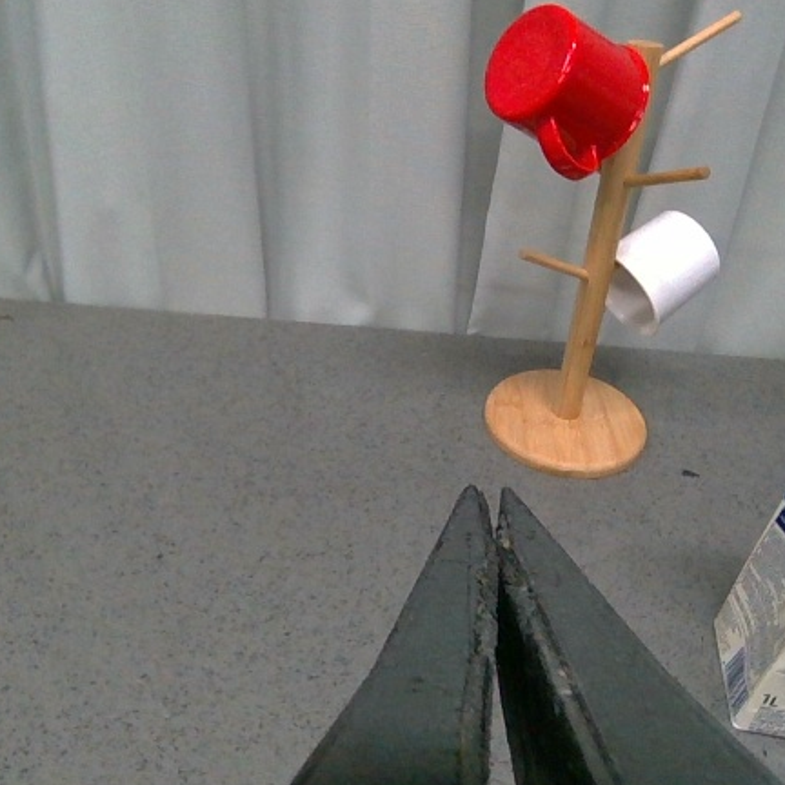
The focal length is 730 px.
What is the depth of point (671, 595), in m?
0.45
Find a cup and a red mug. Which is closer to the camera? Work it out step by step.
Cup: pixel (669, 257), depth ≈ 50.5 cm
Red mug: pixel (564, 84), depth ≈ 38.2 cm
Comparison: 38.2 < 50.5
Answer: red mug
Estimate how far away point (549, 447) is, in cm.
54.9
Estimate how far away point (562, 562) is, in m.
0.08
